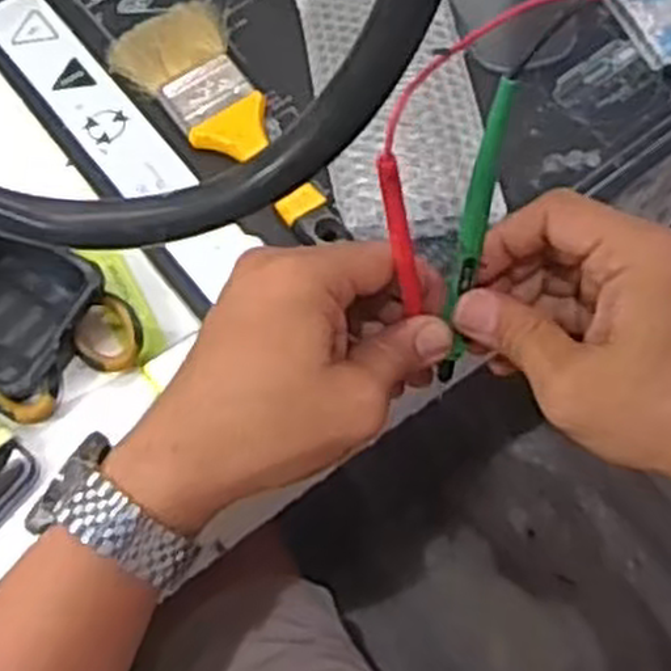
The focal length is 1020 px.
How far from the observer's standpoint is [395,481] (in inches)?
50.35

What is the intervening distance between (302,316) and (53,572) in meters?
0.130

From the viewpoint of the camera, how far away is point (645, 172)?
1.888ft

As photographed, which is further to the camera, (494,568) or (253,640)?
(494,568)

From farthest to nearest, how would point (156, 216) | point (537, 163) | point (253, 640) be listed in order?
point (253, 640), point (537, 163), point (156, 216)

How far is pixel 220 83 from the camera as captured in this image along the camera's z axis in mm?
578

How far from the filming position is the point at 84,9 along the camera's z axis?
2.027 ft

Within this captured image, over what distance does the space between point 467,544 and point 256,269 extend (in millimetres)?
941

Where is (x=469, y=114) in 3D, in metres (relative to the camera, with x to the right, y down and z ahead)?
(0.075, -0.123, 0.571)

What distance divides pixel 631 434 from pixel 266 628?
1.215 ft

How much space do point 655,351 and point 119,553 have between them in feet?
0.676

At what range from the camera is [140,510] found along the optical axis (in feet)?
1.218

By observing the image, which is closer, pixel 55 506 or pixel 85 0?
pixel 55 506

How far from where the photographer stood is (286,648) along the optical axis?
66.3 centimetres

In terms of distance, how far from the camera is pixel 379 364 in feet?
1.320

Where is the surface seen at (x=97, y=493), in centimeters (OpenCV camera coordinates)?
(-8.8, 5.8, 37.5)

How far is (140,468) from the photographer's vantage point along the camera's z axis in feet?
1.232

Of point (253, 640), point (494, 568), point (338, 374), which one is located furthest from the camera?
point (494, 568)

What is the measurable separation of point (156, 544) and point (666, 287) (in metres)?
0.208

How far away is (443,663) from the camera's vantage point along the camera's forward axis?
121.5 cm

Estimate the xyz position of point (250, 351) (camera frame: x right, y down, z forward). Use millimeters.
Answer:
(-32, 6, 382)

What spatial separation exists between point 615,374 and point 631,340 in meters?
0.014
